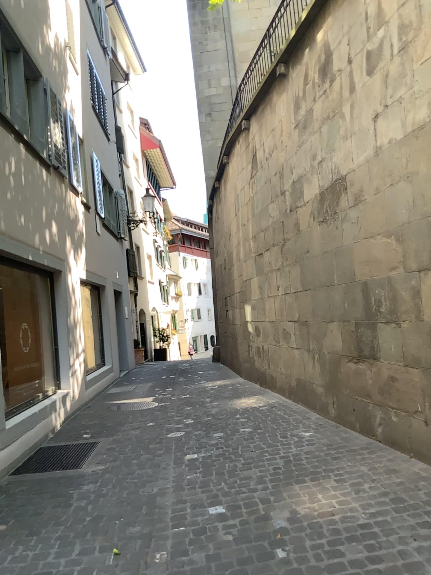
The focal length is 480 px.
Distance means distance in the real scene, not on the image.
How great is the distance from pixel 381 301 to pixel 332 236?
3.55 feet

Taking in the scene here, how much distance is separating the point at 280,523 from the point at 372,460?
1.10 m

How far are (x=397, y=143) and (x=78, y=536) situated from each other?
11.2 ft

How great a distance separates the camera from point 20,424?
4.69m

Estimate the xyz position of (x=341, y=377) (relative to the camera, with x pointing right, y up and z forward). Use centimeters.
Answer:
(121, -89, 463)

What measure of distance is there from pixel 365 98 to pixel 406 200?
1036mm

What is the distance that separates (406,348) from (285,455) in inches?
51.2

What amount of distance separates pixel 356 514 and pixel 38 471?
275cm

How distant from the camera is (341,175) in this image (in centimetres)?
446

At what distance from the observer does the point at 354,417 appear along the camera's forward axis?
4.37 m

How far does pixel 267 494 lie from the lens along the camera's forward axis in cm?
319

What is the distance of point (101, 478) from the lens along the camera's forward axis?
3.87 metres

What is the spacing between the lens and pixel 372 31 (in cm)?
381

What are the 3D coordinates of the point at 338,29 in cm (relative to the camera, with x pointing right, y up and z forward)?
(113, 236, 439)

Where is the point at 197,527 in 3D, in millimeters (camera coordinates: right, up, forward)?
(-112, -1443, 2855)

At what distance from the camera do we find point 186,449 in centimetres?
443

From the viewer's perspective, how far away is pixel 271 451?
160 inches

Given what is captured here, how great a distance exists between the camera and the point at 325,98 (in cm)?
472
